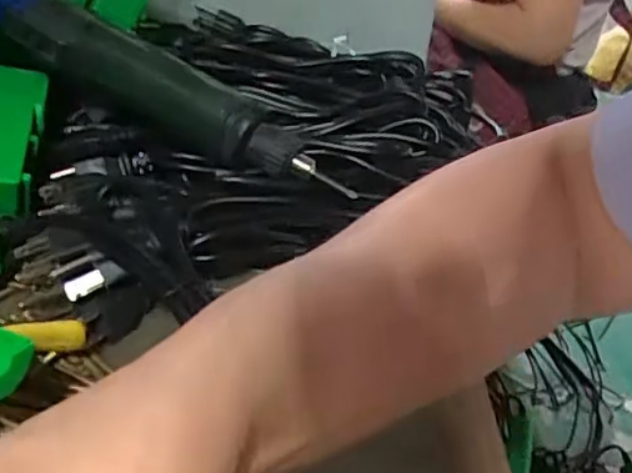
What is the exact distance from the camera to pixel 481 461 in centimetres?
30.2

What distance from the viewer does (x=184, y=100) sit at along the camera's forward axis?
0.430 metres

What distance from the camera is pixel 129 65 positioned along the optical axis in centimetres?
43.3

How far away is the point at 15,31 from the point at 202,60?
0.125 m

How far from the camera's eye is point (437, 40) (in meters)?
0.954

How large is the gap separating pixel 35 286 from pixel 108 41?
0.505ft

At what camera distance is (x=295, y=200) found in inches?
16.62

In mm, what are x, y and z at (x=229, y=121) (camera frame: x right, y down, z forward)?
(-50, -66, 413)

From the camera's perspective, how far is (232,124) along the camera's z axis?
41.1 cm

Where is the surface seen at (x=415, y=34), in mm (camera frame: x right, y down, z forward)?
(121, -246, 871)

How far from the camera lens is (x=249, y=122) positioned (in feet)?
1.346

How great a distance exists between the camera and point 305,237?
420 mm

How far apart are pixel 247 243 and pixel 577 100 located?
2.912ft

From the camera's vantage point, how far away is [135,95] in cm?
43.5

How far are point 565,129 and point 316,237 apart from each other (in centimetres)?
16.5

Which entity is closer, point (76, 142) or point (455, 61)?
point (76, 142)

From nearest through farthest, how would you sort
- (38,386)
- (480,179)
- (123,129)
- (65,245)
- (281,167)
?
(480,179)
(38,386)
(65,245)
(281,167)
(123,129)

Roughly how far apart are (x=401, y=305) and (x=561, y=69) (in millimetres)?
926

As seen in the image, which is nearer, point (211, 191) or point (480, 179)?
point (480, 179)

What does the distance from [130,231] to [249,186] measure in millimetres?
72

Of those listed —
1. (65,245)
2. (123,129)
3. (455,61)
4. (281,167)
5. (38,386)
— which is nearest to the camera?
(38,386)

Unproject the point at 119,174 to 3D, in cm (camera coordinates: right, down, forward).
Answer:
(-12.5, -4.0, 46.3)

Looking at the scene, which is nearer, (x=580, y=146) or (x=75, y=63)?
(x=580, y=146)
